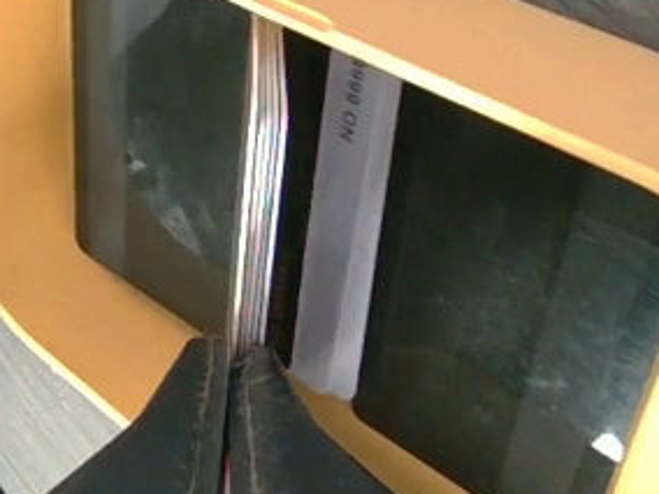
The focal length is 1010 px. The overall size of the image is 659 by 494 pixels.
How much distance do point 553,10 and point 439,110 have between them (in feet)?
0.08

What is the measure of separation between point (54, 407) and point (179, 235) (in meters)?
0.13

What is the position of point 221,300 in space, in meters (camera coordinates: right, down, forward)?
(-0.024, 0.012, 0.218)

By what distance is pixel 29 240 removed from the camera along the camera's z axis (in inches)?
9.20

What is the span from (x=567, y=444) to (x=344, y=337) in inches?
1.93

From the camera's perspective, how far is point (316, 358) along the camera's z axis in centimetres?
20.9

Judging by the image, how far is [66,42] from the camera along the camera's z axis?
22.2 cm

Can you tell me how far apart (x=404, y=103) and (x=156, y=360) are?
0.277ft

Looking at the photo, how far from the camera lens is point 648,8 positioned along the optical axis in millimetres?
147

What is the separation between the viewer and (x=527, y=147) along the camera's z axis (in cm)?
16.1

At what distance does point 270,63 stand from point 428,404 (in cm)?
7.1

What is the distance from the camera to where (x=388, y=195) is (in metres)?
0.18

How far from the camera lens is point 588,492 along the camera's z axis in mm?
176

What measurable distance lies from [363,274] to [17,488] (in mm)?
229

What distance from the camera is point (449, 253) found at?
0.588 ft

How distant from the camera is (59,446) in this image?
329mm

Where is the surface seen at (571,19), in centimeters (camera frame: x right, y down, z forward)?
(3.6, -3.4, 15.5)

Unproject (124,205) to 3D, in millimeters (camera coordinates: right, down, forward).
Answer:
(-48, -10, 228)
